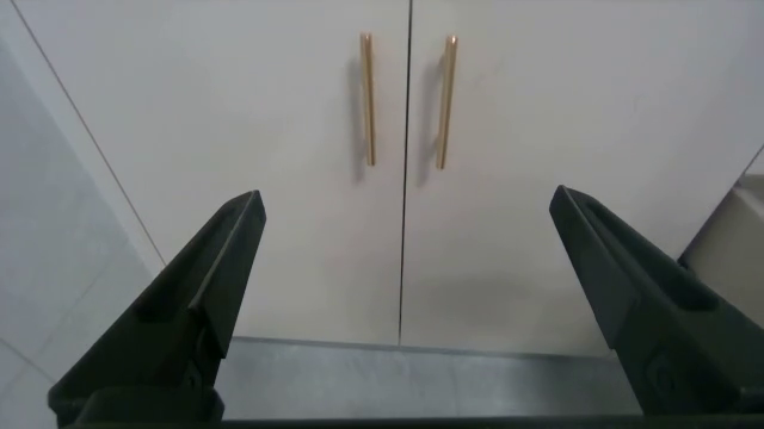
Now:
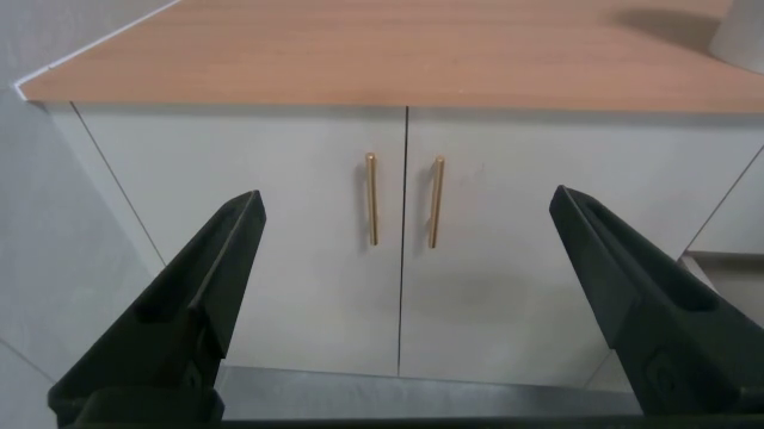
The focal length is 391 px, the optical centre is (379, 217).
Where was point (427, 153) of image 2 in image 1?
[436, 38]
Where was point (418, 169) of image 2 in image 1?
[424, 65]
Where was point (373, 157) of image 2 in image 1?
[369, 38]
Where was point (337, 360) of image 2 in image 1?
[331, 325]
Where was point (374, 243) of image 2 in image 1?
[371, 165]
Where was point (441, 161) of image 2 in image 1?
[452, 42]
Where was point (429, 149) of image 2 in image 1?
[437, 35]
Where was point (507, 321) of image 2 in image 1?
[523, 273]
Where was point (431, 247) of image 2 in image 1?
[439, 168]
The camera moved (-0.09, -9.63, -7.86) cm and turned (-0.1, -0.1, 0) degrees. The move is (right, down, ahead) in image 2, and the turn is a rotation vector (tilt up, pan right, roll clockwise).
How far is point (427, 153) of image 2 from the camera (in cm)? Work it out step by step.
Same point in image 1: (436, 38)
Lens distortion: small
Corrected for the turn = (436, 38) rotated by (0.1, 0.1, 0) degrees = (437, 37)
Shift in y = 37 - 153 = -116 px
Pixels from centre = 37 - 217 = -180 px
Depth = (focal length × move down - pixels from centre × move ahead) / shift = (391 × (-9.63) - (-180) × (-7.86)) / (-116) = (-3765.33 - 1414.8) / (-116) = -5180.13 / (-116) = 44.7 cm
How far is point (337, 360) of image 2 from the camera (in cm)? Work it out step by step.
Same point in image 1: (331, 325)
Lens distortion: small
Corrected for the turn = (331, 325) rotated by (0.1, 0.1, 0) degrees = (332, 324)
Shift in y = 324 - 360 = -36 px
Pixels from centre = 324 - 217 = 107 px
Depth = (focal length × move down - pixels from centre × move ahead) / shift = (391 × (-9.63) - 107 × (-7.86)) / (-36) = (-3765.33 - (-841.02)) / (-36) = -2924.31 / (-36) = 81.2 cm
